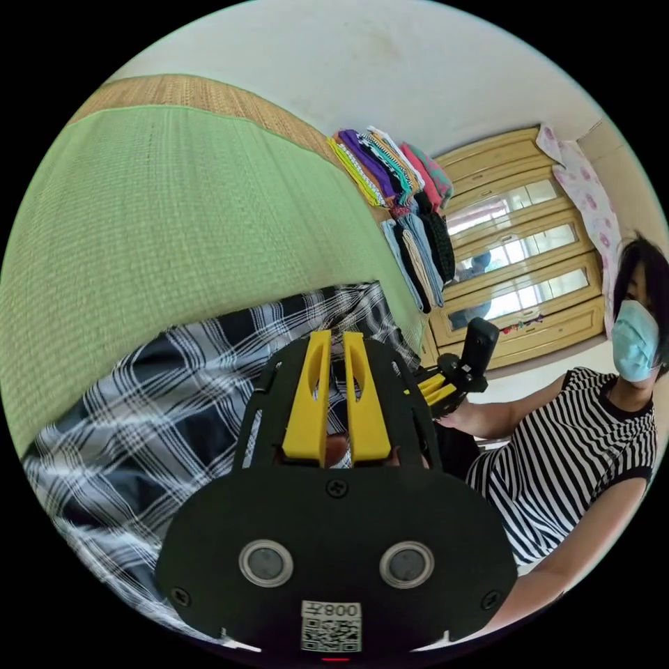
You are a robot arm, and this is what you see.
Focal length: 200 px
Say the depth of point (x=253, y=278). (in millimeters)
236 millimeters
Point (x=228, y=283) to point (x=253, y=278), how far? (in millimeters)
37 millimeters
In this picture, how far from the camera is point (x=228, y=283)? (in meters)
0.207 meters
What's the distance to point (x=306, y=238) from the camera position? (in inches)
13.5 inches
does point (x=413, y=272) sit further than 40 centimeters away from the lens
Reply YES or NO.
YES
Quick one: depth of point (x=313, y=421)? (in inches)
2.8 inches
